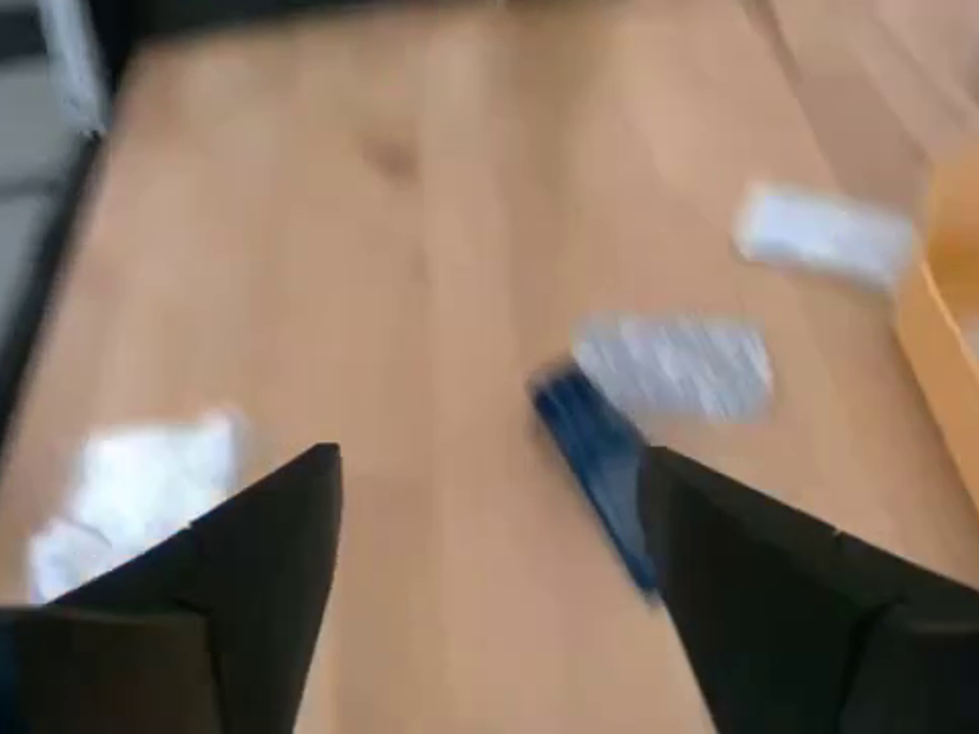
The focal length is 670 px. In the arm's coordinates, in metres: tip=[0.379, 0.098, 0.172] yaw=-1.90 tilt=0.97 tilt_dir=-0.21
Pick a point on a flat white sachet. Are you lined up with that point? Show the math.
Flat white sachet: pixel (820, 229)
Going straight down, the gripper lands at: (544, 669)
Gap right in the picture ≈ 0.165 m
Gap up in the picture ≈ 0.209 m
Picture right, in the arm's axes = (cos(yaw), sin(yaw)) = (cos(-1.90), sin(-1.90)) = (-0.323, -0.946)
Picture up, in the arm's axes = (-sin(yaw), cos(yaw)) = (0.946, -0.323)
Move = gap right · picture right + gap up · picture up = 0.165 · (-0.323, -0.946) + 0.209 · (0.946, -0.323) = (0.144, -0.224) m
New position = tip + move = (0.379, 0.098) + (0.144, -0.224) = (0.523, -0.126) m
Distance to move = √(0.144² + (-0.224)²) = 0.266 m
Lined up (within 0.02 m)? 0.266 ≥ 0.02, so no
